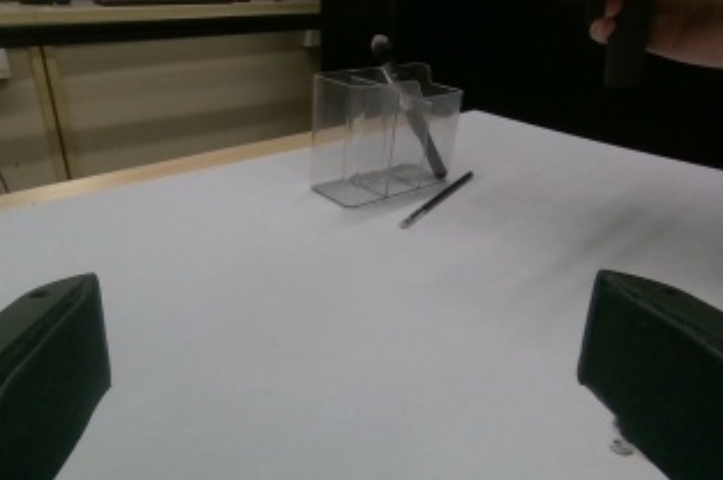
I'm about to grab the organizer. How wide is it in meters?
0.129 meters
